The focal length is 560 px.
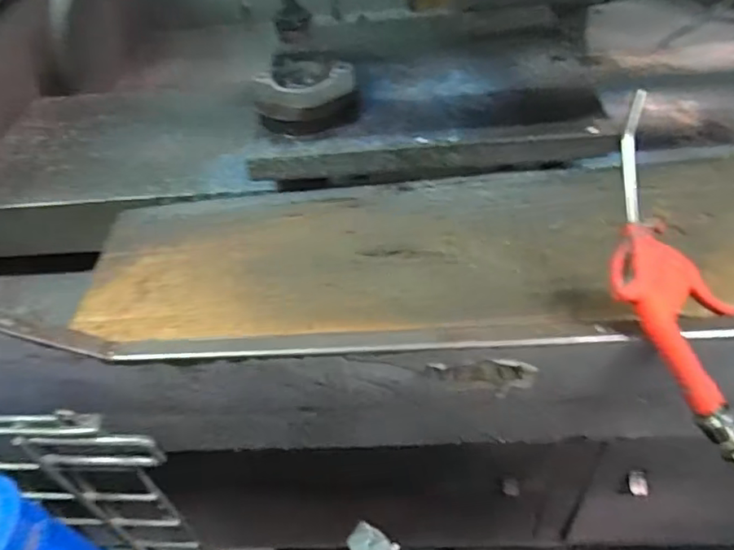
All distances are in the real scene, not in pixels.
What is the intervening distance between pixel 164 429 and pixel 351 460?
0.373 metres

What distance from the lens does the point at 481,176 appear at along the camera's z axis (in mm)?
541

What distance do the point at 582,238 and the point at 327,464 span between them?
498 mm

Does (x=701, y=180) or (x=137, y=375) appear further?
(x=701, y=180)

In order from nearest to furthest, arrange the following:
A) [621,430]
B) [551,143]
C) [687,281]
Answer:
[687,281] → [621,430] → [551,143]

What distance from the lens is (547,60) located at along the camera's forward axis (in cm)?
62.2

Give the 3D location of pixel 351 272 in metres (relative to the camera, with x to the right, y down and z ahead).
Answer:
(-0.013, -0.002, 0.482)

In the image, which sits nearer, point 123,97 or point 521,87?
point 521,87

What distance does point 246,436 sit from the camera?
0.509 meters

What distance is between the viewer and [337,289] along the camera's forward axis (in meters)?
0.472

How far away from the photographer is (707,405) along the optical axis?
381 millimetres

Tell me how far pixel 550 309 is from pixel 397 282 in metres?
0.121

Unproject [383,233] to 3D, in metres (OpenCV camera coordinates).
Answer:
(0.014, -0.037, 0.502)

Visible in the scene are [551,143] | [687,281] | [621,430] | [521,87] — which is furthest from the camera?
[521,87]

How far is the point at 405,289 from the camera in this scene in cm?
45.9

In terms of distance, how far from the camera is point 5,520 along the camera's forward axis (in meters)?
0.304

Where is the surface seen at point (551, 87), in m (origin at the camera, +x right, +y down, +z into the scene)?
(0.190, -0.193, 0.580)

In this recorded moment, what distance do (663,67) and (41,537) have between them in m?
0.796

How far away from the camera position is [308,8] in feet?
1.740

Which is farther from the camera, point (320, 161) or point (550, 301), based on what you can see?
point (320, 161)

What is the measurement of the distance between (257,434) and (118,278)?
0.189 metres

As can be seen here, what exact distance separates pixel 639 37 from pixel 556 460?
2.290 feet

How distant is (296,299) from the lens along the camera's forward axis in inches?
18.51
